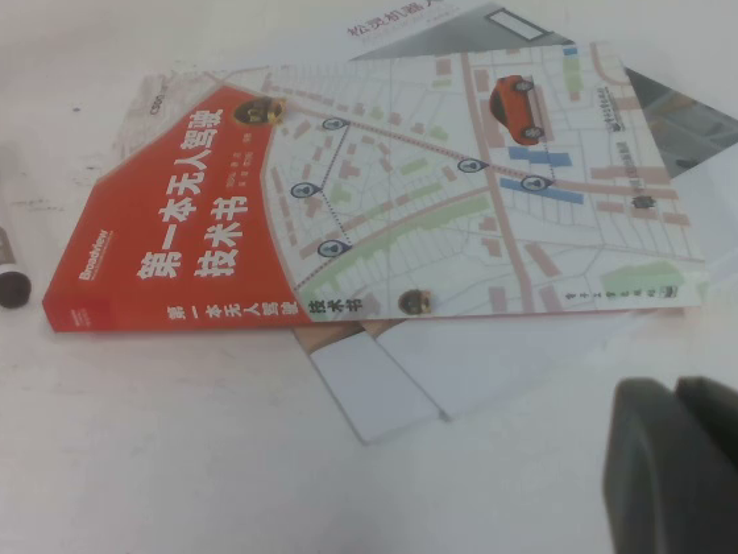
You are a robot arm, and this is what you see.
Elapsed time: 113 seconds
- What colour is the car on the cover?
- The car on the cover is orange-red.
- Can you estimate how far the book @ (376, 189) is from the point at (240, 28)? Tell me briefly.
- The actual distance between the point at (240, 28) and the book @ (376, 189) is close to 23.5 cm.
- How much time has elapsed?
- 113 seconds have elapsed.
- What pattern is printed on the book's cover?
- A street map with location markers
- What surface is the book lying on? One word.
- Table
